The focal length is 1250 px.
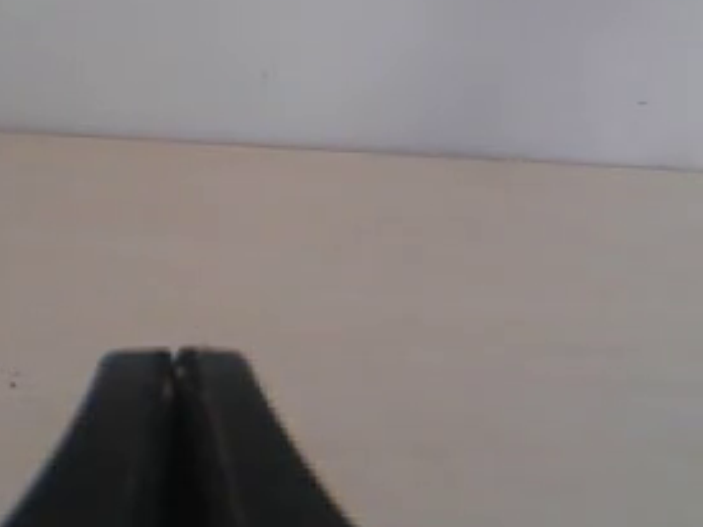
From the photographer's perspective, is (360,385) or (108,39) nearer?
(360,385)

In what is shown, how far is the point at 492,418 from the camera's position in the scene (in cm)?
54.1

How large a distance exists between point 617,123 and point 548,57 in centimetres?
7.3

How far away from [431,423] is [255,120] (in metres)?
0.25

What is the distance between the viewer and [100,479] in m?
0.09

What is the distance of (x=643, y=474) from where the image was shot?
532 millimetres

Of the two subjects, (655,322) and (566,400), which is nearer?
(566,400)

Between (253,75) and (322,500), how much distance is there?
0.61 metres

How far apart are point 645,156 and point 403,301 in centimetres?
27.9

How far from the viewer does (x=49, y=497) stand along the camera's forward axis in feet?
0.29

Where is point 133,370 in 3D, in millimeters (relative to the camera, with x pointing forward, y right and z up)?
(111, -19, -9)

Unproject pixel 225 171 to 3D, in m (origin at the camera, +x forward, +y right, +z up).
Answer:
(0.688, -0.069, 0.050)

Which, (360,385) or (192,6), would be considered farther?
(192,6)

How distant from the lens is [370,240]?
65.4 cm

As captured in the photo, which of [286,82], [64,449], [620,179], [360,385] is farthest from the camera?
[620,179]

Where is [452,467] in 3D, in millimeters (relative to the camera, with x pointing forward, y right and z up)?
(505, 37, -77)

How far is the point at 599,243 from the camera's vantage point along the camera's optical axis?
0.71m

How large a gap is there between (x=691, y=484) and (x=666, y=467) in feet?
0.04

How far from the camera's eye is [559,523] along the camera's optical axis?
492mm

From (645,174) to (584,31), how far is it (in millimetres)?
109

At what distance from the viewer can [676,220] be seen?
75.9 cm

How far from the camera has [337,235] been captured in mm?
651

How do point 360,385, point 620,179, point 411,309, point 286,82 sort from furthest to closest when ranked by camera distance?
point 620,179 > point 286,82 > point 411,309 > point 360,385
